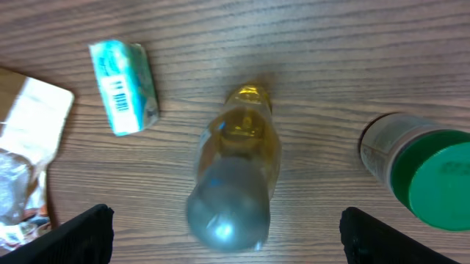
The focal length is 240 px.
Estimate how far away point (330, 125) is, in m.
0.23
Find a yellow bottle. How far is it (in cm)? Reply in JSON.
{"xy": [239, 154], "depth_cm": 9.9}
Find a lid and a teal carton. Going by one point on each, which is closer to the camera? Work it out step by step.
Lid: at (431, 166), depth ≈ 15.1 cm
Teal carton: at (123, 72), depth ≈ 18.9 cm
Compare the depths: 15.1 < 18.9
Closer to the camera: lid
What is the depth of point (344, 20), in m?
0.21
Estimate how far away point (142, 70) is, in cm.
21.1
